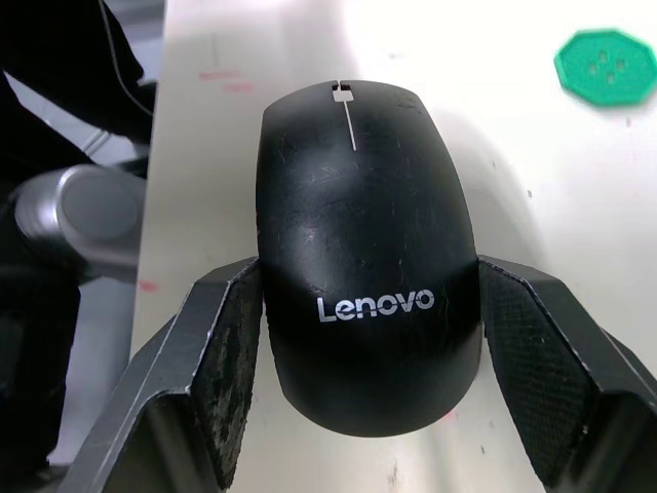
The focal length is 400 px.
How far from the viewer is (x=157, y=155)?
201mm

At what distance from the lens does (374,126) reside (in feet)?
0.34

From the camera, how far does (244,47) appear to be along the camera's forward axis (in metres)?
0.22

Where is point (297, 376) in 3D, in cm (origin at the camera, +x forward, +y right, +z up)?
(9.0, -0.7, -2.9)

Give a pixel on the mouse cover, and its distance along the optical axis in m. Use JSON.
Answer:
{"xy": [364, 248], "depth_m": 0.086}

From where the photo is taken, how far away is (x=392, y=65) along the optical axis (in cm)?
20.8

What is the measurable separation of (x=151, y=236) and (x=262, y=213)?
0.343 feet

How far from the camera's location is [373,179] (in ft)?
0.31

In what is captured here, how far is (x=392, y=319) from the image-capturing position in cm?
8.2

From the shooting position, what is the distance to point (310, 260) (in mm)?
87

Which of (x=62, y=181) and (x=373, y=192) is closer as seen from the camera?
(x=373, y=192)

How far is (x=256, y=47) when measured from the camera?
0.22m

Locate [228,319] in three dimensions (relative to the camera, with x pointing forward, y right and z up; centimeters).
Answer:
(6.9, -1.7, -1.3)

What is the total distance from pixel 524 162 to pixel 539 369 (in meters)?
0.14

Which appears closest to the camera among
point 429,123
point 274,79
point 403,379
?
point 403,379

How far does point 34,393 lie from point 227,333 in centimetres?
31.5

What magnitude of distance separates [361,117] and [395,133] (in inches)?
0.41

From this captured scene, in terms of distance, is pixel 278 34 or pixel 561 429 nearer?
pixel 561 429
